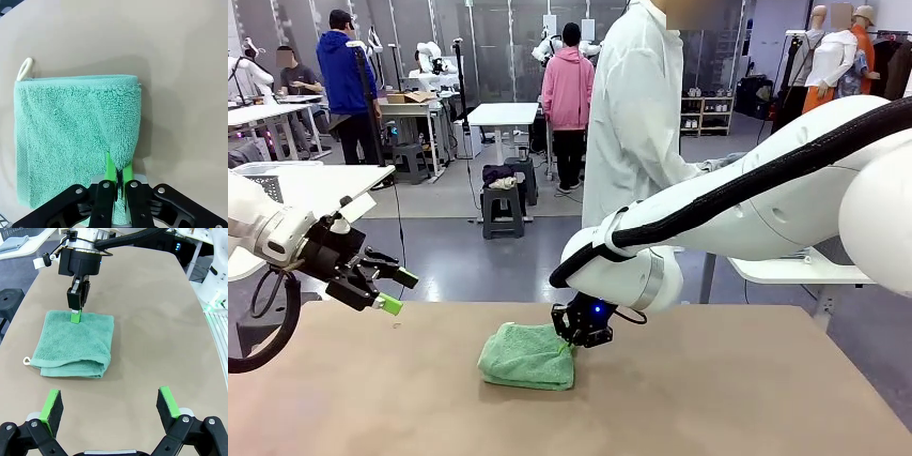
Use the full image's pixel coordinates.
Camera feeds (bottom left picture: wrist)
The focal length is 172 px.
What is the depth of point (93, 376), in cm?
36.0
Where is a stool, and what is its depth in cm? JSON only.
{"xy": [6, 301], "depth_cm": 117.0}
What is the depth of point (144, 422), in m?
0.315
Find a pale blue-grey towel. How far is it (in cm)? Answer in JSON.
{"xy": [12, 244], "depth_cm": 75.7}
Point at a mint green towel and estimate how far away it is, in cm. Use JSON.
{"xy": [77, 344], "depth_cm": 39.8}
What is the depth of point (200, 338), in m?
0.452
